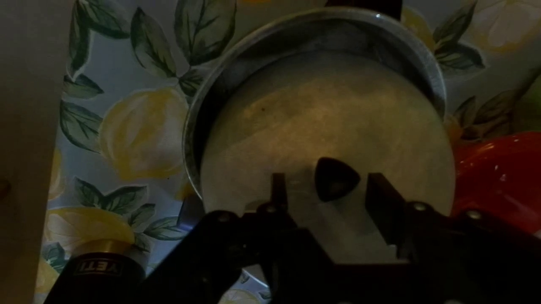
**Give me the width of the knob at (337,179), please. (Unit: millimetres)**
around 23 millimetres

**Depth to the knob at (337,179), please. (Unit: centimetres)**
around 16.1 centimetres

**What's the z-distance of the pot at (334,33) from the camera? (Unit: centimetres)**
around 17.5 centimetres

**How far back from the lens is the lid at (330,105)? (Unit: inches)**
around 6.7 inches

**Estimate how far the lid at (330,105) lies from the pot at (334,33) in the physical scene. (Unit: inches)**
around 1.6 inches

